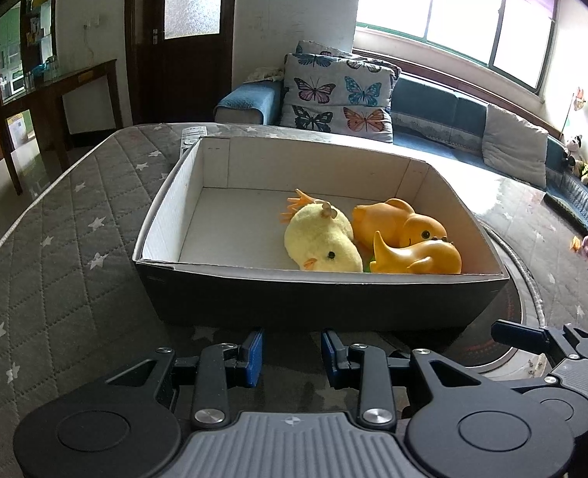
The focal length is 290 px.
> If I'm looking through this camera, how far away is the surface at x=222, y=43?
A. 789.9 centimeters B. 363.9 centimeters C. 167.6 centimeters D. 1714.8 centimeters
C
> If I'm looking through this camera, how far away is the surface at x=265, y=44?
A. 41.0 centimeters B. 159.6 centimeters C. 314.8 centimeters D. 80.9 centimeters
B
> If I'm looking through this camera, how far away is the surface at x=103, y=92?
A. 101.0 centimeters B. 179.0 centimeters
B
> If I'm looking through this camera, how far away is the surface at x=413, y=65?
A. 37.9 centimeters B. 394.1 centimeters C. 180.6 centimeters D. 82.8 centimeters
C
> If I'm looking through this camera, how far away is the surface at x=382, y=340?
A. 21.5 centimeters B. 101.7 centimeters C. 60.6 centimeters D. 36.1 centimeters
A
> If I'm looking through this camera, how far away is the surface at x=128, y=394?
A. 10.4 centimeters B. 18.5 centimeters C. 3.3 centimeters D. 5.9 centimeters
D
